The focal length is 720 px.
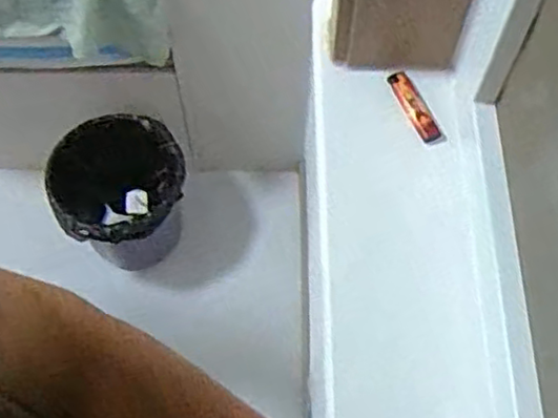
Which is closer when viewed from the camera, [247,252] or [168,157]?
[168,157]

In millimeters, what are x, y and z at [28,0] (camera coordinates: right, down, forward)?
(-397, -331, 1156)

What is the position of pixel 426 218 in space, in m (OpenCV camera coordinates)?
(0.155, 0.011, 0.752)

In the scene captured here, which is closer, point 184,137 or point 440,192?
point 440,192

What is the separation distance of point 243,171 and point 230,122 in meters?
0.117

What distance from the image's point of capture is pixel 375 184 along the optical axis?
0.780 meters

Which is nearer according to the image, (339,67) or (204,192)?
(339,67)

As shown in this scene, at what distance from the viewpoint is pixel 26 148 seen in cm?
168.8

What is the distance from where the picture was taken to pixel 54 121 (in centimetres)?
165.6

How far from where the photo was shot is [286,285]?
1.581 m

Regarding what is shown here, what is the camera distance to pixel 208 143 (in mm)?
1668

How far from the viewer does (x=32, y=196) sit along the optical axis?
5.147ft

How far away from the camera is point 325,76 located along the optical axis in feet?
2.451

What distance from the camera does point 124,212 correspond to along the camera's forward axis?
1.536m

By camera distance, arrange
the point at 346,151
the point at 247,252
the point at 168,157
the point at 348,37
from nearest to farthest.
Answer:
1. the point at 348,37
2. the point at 346,151
3. the point at 168,157
4. the point at 247,252

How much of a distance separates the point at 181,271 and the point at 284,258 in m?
0.229

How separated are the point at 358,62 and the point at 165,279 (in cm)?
93.7

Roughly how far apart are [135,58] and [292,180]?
1.706 feet

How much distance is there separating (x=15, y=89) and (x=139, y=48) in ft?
1.093

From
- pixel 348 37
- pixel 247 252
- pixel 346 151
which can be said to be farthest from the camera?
pixel 247 252

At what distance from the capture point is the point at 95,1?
117.9cm

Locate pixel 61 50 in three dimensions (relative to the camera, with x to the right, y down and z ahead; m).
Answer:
(-0.385, -0.280, 1.285)

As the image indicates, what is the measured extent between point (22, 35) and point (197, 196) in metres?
0.556
